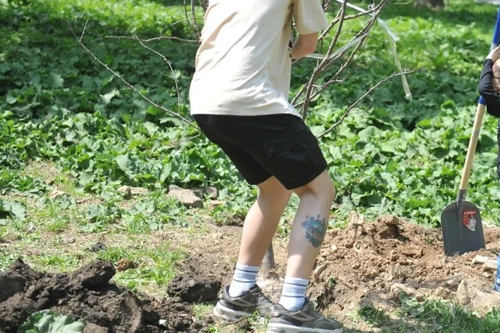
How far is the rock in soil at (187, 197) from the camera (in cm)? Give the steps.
Endpoints: (167, 192), (202, 201)
Actual size ~ 26.2 cm
Apparent size = sqrt((202 - 167)**2 + (201 - 192)**2) = 36 px
Focal length ~ 830 px
Distance = focal length * actual size / apparent size = 830 * 26.2 / 36 = 604.1 cm
